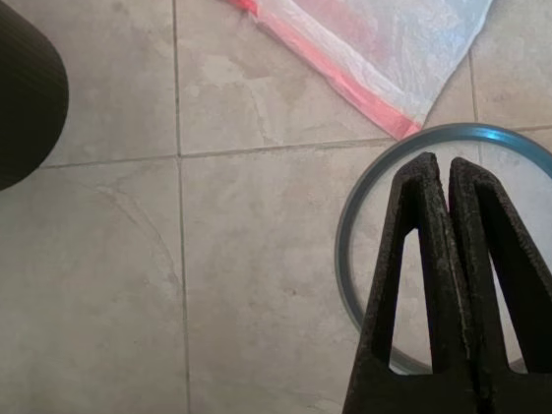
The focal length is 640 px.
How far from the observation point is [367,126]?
2.065 feet

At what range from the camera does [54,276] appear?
2.241 feet

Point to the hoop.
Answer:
(492, 132)

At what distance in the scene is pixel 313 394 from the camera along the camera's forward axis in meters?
0.614

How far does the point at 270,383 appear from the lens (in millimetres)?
625

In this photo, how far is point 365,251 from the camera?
0.614 metres

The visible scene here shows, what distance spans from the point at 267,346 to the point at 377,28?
33.6 centimetres

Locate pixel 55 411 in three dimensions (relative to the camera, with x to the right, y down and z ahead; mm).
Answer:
(-214, 203, 668)

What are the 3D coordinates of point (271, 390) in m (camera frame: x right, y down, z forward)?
(-0.003, 0.181, 0.624)

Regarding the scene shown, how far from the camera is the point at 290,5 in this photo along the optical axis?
64.1cm

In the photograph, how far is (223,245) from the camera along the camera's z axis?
0.650 m

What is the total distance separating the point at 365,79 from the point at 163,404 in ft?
1.249

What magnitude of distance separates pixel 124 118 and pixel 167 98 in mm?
49

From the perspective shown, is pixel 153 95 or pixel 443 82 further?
pixel 153 95

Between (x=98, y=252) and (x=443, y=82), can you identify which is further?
(x=98, y=252)

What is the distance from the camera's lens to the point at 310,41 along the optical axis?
63.9 centimetres

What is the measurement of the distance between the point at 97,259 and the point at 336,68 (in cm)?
30.9

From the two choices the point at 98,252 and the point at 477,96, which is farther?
the point at 98,252
